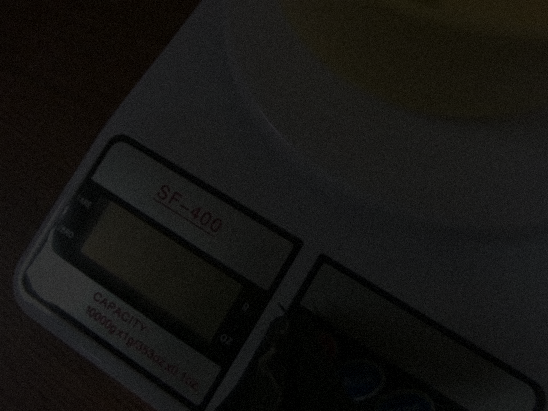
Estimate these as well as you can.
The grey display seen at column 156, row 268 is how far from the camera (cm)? 11.1
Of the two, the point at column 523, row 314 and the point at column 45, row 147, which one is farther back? point at column 45, row 147
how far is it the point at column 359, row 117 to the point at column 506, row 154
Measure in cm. 3.8
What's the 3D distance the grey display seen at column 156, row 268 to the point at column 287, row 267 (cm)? 3.8
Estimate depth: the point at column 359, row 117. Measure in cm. 9.7
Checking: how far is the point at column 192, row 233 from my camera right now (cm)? 11.0
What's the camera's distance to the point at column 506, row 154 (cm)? 8.9
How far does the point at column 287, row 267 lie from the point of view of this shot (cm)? 10.4
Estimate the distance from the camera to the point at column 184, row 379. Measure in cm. 10.5
